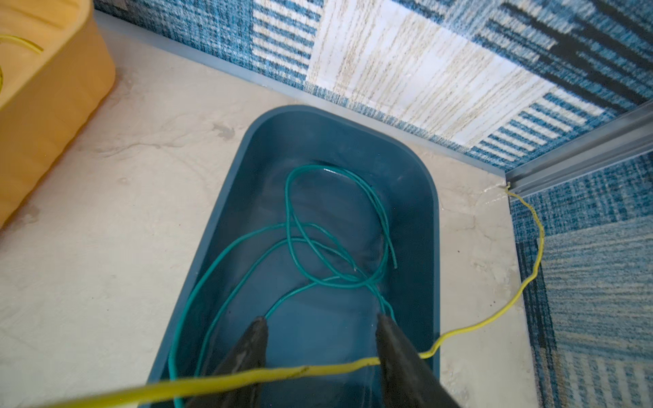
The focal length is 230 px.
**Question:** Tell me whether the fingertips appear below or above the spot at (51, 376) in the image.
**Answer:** above

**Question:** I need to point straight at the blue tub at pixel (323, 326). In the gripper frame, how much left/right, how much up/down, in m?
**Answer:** 0.002 m right; 0.092 m down

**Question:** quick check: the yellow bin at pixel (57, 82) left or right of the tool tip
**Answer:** left

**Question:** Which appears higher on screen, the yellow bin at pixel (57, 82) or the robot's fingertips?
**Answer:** the yellow bin at pixel (57, 82)

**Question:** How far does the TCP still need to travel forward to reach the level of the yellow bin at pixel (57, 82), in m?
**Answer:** 0.116 m

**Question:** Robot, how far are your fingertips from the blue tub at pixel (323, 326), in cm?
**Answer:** 11.5 cm

